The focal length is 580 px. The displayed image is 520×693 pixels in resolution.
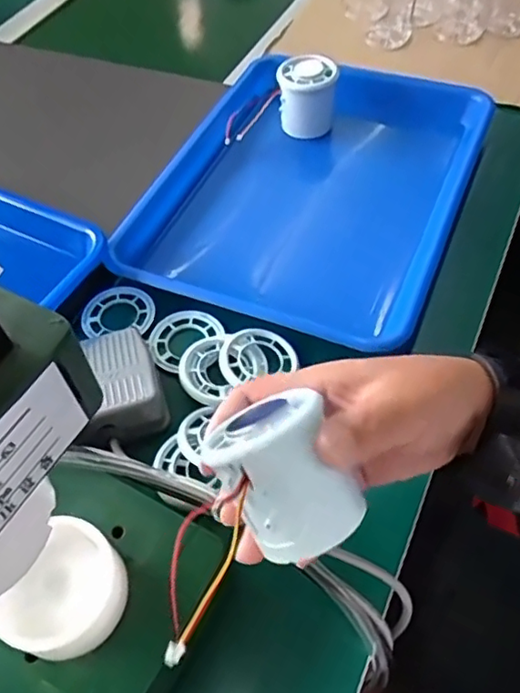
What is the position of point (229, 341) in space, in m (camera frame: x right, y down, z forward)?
(-0.023, -0.004, 0.426)

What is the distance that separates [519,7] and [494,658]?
0.720 m

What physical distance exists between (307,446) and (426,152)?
481mm

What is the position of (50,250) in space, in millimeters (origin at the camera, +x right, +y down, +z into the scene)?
(-175, -80, 485)

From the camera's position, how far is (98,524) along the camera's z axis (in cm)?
31.7

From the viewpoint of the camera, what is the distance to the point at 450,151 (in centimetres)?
61.3

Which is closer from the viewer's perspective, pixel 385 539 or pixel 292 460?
pixel 292 460

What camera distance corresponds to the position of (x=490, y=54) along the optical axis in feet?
2.213

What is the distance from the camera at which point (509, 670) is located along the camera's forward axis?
0.509 meters

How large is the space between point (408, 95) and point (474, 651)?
0.536m

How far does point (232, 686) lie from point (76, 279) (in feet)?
1.007

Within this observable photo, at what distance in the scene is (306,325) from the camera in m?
0.413

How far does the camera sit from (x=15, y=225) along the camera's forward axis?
0.508 meters

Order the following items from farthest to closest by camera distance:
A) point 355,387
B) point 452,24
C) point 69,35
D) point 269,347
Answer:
point 69,35
point 452,24
point 269,347
point 355,387

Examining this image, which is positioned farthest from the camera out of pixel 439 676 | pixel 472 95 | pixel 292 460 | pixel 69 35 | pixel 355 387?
pixel 69 35

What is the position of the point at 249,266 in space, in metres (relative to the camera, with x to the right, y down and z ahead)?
(-0.011, -0.084, 0.611)

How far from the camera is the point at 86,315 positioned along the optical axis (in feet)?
1.523

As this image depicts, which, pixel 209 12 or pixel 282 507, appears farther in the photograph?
pixel 209 12

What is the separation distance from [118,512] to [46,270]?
240 millimetres

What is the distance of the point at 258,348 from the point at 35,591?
21.8cm

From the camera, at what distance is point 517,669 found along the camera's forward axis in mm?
508

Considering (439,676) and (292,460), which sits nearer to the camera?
(292,460)

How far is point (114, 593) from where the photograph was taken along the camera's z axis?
27.9cm
